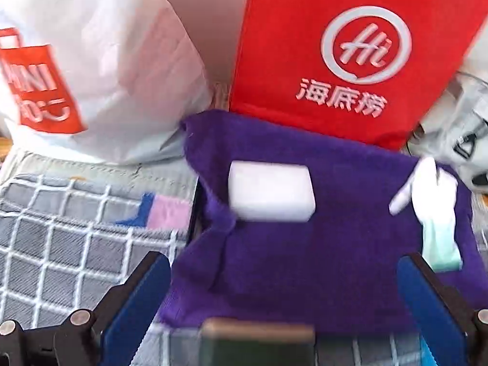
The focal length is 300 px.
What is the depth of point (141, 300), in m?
0.083
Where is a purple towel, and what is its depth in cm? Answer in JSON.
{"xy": [319, 243], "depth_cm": 29.1}
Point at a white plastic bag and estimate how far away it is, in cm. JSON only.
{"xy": [68, 30], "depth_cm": 12.9}
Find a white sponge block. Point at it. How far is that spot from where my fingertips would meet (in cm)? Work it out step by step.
Where the fingertips would meet: pixel (284, 250), depth ≈ 13.1 cm
White sponge block: pixel (271, 192), depth ≈ 27.9 cm
Forward = object depth − fingertip depth = 27.9 − 13.1 = 14.8 cm
Right of the fingertips ≈ -1.2 cm
Down from the fingertips ≈ -1.7 cm
Total distance = √(forward² + right² + down²) = √(14.8² + (-1.2)² + (-1.7)²) = 14.9 cm
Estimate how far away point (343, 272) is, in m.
0.281
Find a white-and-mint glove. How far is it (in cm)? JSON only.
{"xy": [432, 212], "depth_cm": 30.4}
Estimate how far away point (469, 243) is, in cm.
31.6
